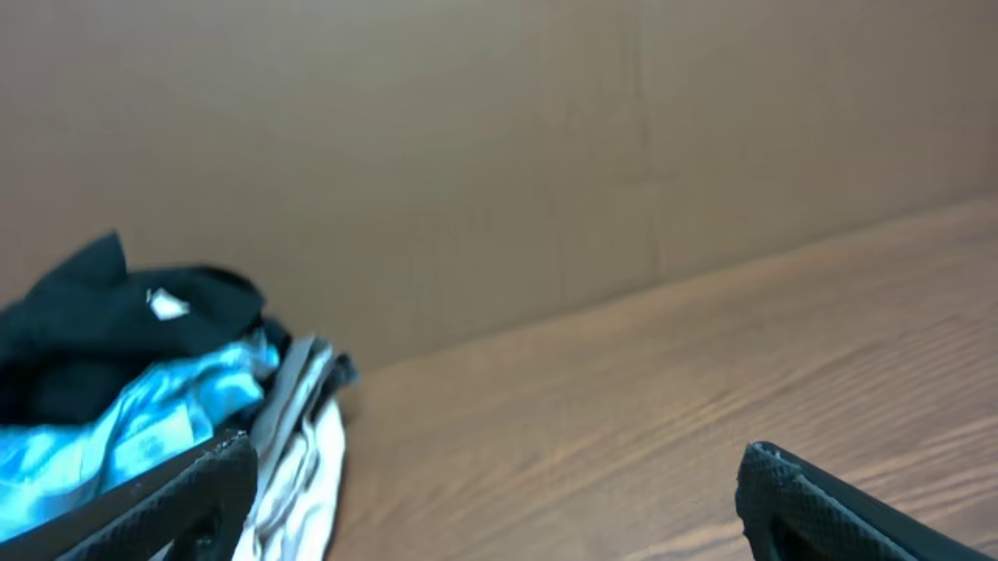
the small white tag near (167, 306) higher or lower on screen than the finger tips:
higher
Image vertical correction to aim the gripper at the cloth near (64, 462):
down
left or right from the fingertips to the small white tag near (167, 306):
left
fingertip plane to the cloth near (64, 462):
14.3 cm
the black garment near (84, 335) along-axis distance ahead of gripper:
19.1 cm
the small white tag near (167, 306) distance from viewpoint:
36.0 cm
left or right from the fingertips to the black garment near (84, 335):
left
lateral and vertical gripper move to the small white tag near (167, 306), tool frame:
left 23.9 cm / down 10.2 cm
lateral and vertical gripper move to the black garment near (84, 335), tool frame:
left 25.6 cm / down 9.4 cm
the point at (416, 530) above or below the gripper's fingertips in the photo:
below
